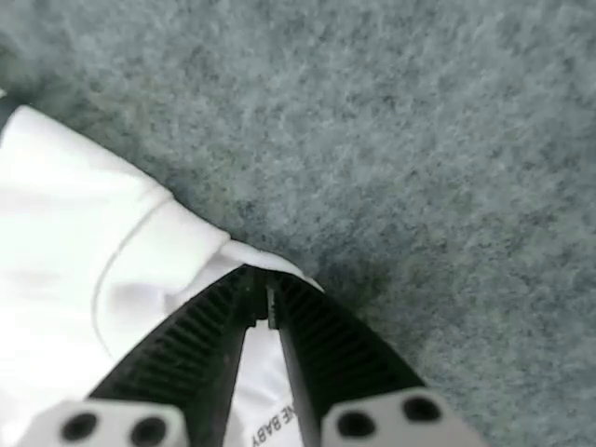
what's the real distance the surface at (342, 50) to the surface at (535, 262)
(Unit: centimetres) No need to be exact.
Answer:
8 centimetres
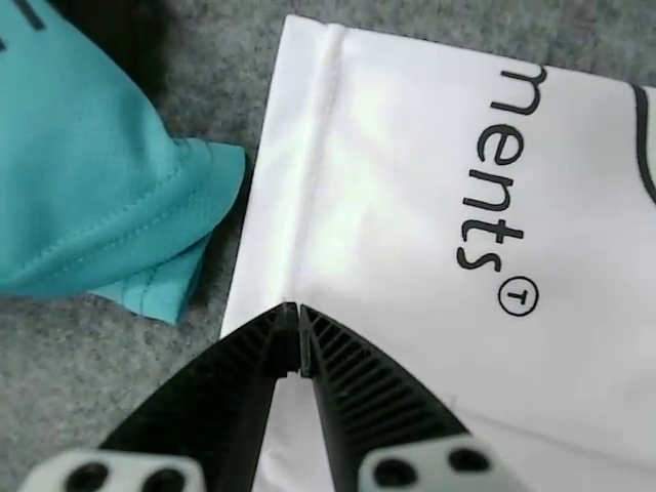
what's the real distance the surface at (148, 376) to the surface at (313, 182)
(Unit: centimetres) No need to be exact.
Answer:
8 centimetres
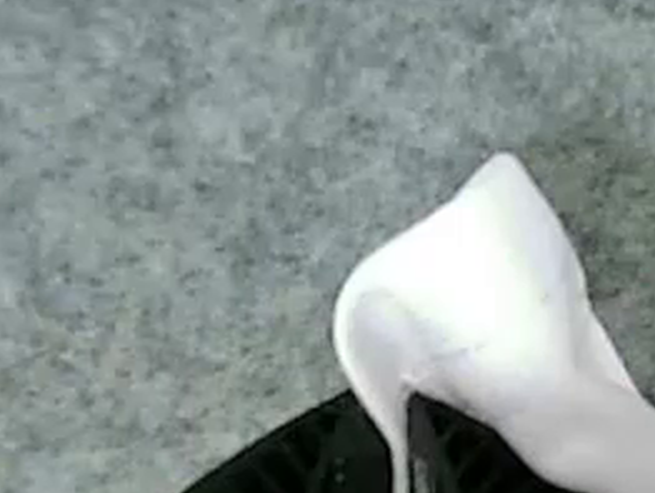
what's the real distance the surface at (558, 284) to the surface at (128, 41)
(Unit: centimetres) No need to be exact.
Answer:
5 centimetres
